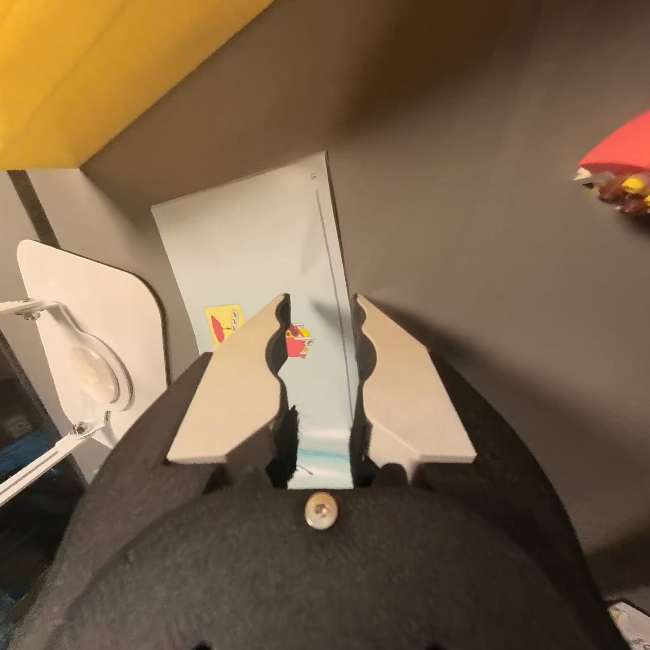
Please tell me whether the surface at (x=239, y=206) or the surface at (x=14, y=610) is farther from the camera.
The surface at (x=14, y=610).
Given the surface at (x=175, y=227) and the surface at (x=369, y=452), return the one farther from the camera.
The surface at (x=175, y=227).
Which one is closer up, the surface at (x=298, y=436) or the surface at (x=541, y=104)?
The surface at (x=541, y=104).
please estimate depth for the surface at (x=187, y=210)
17.1 cm.
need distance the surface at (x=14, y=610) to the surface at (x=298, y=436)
426.8 cm.
